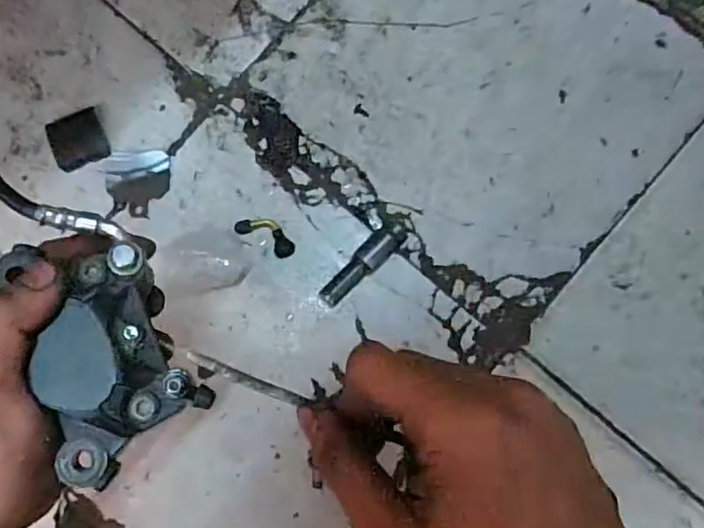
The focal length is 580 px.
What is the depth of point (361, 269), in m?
0.435
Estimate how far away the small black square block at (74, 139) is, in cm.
46.9
